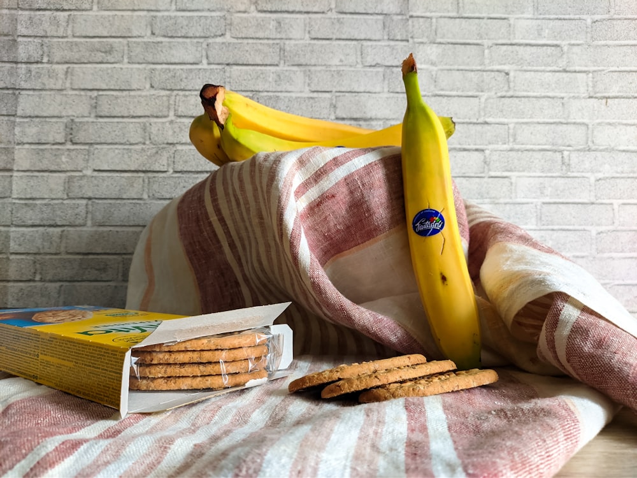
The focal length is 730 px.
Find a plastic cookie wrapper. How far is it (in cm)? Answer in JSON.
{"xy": [207, 361], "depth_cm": 37.3}
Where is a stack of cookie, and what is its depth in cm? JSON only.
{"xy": [393, 378], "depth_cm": 37.1}
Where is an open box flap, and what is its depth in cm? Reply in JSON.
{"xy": [213, 324], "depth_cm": 36.8}
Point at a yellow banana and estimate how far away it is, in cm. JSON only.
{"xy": [437, 230], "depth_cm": 45.6}
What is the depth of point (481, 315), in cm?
45.9
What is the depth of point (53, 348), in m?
0.38
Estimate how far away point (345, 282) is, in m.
0.50
